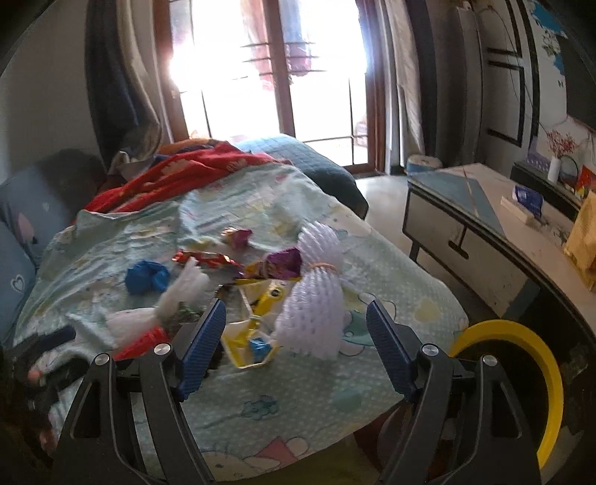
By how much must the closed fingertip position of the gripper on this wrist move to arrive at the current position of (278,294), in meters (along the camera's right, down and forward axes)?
(-0.017, 0.009, 0.078)

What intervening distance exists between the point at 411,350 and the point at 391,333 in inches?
0.52

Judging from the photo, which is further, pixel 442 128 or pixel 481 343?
pixel 442 128

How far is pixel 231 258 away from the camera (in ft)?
0.986

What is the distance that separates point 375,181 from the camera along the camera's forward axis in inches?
75.25

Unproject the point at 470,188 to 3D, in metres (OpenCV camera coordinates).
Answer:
(0.718, -0.234, 0.723)

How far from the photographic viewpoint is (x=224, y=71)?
1.242m

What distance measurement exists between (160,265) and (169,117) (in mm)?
1542

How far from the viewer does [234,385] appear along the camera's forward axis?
16.1 cm

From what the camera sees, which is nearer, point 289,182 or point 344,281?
point 344,281

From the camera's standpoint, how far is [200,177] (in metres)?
0.529

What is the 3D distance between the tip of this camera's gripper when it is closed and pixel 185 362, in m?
0.075

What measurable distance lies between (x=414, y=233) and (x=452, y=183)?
0.912 feet

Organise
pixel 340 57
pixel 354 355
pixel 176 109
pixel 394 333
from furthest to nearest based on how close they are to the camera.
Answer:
pixel 340 57, pixel 176 109, pixel 354 355, pixel 394 333

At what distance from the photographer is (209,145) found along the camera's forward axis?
1188 mm

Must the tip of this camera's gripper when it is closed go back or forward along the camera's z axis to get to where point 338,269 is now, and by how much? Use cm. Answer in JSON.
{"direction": "forward", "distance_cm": 8.5}

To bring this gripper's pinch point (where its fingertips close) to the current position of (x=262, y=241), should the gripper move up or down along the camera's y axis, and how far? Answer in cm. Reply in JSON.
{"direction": "up", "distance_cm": 4.1}

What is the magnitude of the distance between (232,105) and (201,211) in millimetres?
1411

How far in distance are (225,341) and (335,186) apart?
73.6cm

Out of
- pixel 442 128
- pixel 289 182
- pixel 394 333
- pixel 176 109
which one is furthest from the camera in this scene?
pixel 442 128

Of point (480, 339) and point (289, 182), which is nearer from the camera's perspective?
point (480, 339)

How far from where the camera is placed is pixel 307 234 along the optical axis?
0.241 metres

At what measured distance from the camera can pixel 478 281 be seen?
60.9 cm

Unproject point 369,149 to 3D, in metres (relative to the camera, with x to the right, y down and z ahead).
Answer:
(0.677, -0.883, 1.912)

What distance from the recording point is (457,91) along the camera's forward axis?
52.11 inches

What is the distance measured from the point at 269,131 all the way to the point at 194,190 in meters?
1.355

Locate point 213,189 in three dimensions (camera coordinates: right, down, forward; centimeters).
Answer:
(-19.8, -13.3, 51.1)
